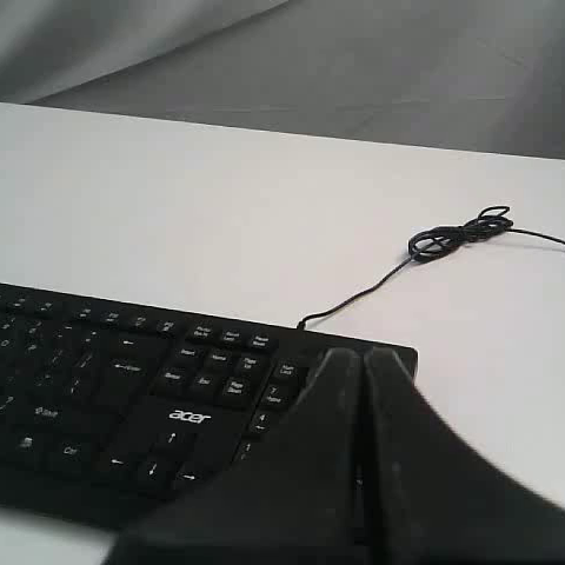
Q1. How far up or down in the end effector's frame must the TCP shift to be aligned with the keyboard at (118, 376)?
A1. It's 104 mm down.

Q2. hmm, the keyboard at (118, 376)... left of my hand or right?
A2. My answer: left.

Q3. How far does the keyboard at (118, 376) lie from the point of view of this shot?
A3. It's about 330 mm away.

